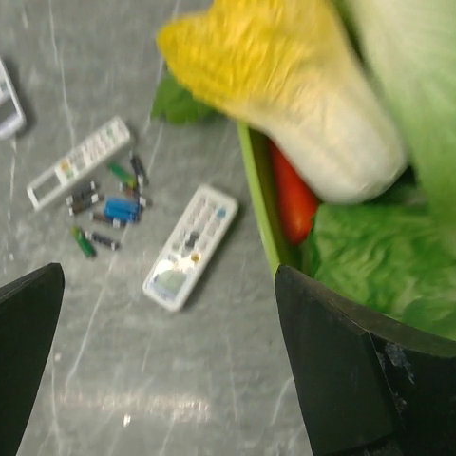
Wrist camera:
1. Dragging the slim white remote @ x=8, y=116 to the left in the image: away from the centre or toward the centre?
away from the centre
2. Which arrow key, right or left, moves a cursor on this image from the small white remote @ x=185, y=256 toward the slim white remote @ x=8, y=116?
left
